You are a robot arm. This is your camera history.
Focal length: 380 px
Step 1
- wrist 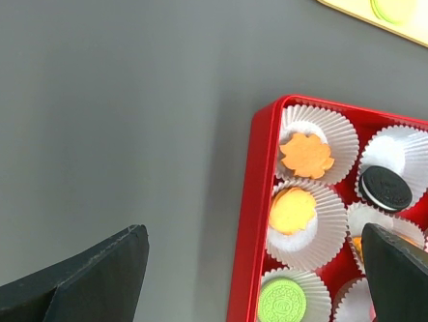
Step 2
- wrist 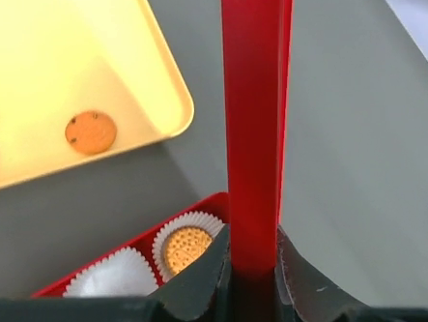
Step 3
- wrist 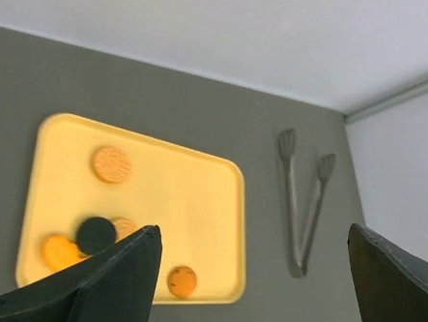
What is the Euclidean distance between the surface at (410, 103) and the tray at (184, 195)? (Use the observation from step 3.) About 57.8 cm, straight-line.
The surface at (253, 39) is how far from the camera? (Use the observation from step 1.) It's 32.0 cm away.
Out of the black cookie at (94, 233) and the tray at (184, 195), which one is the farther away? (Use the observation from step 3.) My answer is the tray.
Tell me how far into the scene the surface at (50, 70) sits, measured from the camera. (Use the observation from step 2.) The camera is 37.2 cm from the surface at (50, 70).
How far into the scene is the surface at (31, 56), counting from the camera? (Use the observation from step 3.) It's roughly 48.5 cm from the lens.
